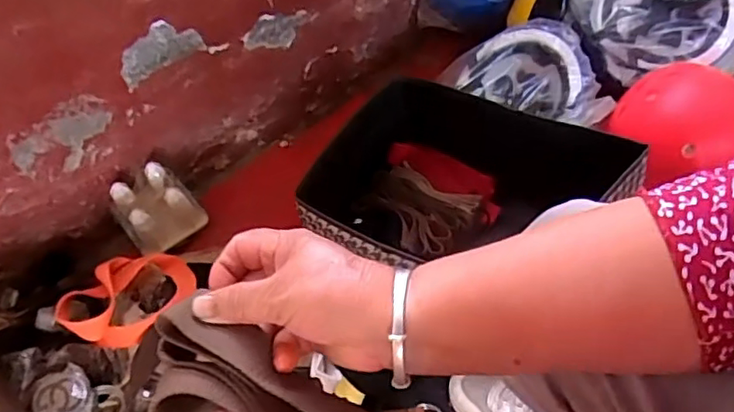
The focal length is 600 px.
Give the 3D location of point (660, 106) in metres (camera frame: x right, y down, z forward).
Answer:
(0.431, -0.146, 0.870)

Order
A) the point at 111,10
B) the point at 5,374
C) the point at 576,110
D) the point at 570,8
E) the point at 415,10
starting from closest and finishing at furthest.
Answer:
the point at 5,374 → the point at 111,10 → the point at 576,110 → the point at 570,8 → the point at 415,10

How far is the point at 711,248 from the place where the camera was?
0.302 m

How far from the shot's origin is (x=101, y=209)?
103.2cm

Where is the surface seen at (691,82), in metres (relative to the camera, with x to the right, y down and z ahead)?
(0.489, -0.187, 0.895)

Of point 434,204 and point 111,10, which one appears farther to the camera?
point 434,204

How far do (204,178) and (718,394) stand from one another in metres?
0.952

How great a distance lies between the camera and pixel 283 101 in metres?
1.158

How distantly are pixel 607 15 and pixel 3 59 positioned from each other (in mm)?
935

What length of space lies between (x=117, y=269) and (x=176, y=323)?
54.7 cm

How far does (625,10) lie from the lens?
103.4cm

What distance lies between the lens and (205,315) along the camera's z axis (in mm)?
334

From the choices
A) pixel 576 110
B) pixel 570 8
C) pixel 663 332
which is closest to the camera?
pixel 663 332

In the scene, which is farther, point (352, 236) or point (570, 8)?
point (570, 8)

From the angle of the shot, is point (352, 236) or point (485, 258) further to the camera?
point (352, 236)

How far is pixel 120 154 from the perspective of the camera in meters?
0.991

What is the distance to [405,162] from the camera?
105.5 cm

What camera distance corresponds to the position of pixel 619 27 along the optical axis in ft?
3.410

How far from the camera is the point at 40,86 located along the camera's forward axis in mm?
860

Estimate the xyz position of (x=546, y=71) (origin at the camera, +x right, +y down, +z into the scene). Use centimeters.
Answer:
(30.4, -22.9, 101.4)

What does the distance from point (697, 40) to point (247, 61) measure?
0.762 metres

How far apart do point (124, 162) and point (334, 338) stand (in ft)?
2.627

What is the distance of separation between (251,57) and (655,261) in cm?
87.2
